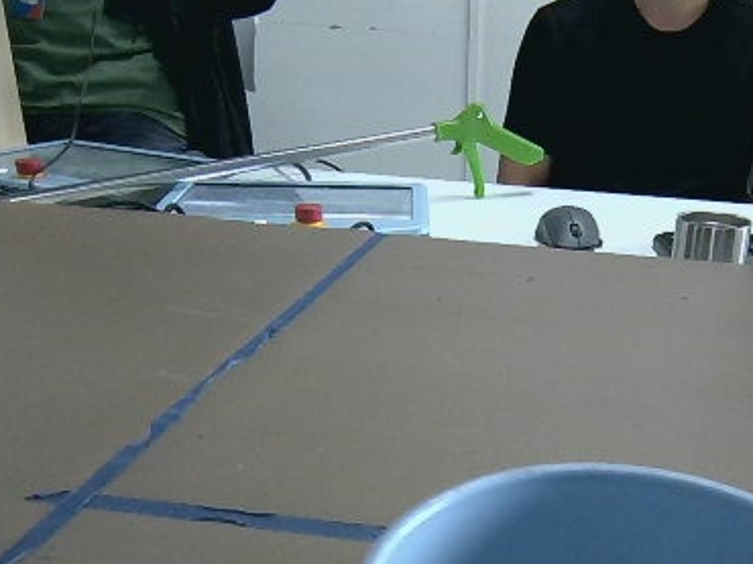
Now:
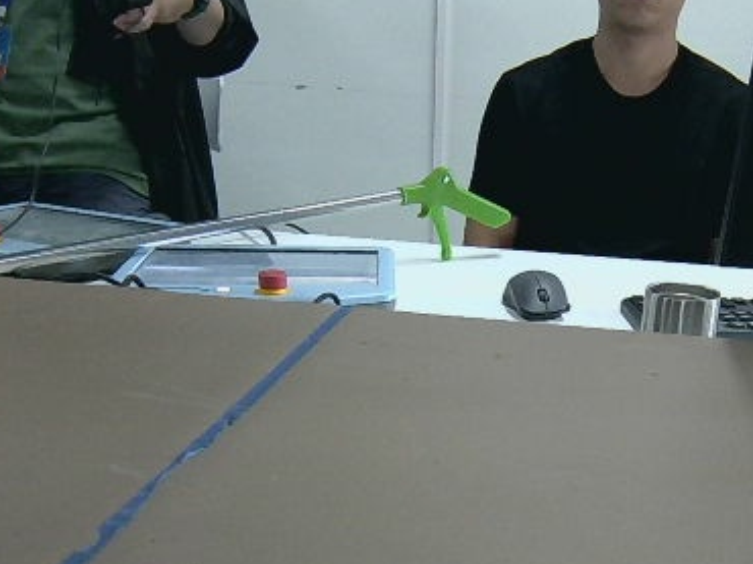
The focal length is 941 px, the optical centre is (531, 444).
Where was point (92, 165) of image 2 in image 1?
[130, 105]
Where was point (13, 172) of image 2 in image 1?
[53, 110]
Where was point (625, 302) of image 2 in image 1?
[657, 238]
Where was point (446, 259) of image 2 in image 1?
[479, 197]
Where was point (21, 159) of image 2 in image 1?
[61, 98]
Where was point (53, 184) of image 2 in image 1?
[92, 122]
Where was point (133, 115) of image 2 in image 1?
[169, 54]
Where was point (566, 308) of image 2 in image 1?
[598, 243]
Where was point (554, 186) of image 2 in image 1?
[588, 124]
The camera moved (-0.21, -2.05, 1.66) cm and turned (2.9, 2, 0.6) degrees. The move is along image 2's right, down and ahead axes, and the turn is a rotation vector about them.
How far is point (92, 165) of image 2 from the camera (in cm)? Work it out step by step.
Match in image 1: (130, 105)
Lens distortion: small
Corrected for the turn = (130, 105) rotated by (-2.9, -2, -0.6) degrees = (94, 157)
Shift in y = 157 - 165 = -8 px, too small to triangulate
Depth: about 157.2 cm
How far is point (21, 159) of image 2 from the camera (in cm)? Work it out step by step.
Match in image 1: (61, 98)
Lens distortion: small
Corrected for the turn = (61, 98) rotated by (-2.9, -2, -0.6) degrees = (24, 150)
Shift in y = 150 - 159 = -9 px, too small to triangulate
Depth: about 152.6 cm
